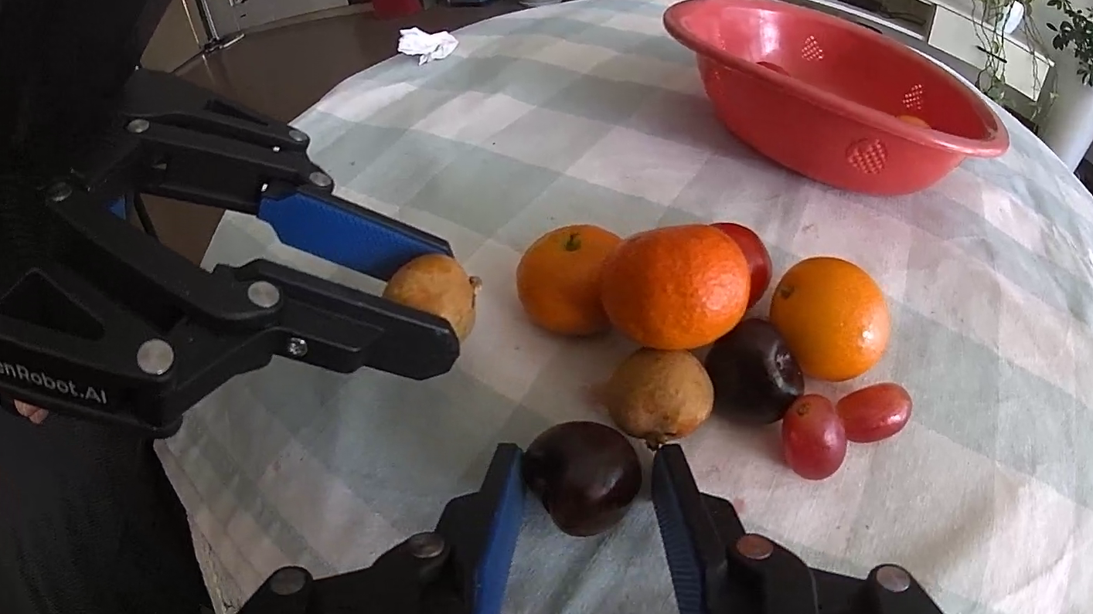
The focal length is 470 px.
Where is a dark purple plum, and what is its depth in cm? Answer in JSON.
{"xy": [582, 475], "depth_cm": 10.7}
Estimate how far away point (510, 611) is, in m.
0.104
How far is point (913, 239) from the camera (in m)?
0.182
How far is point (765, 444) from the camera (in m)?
0.132
